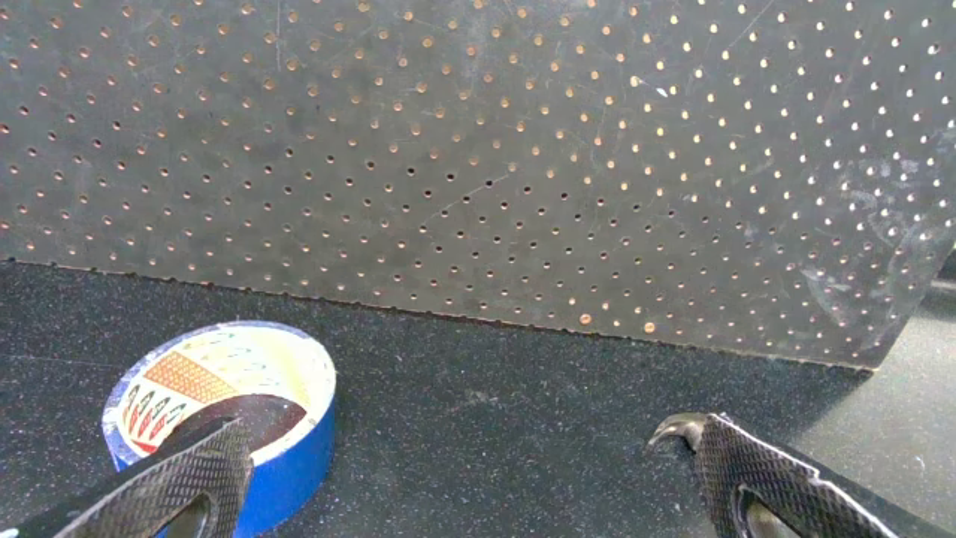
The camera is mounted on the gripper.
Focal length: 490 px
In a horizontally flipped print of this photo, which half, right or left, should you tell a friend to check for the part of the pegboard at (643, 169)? Left
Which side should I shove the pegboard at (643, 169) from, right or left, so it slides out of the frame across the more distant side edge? Right
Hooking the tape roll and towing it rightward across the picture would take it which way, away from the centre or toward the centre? Toward the centre
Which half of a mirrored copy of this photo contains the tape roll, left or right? Right
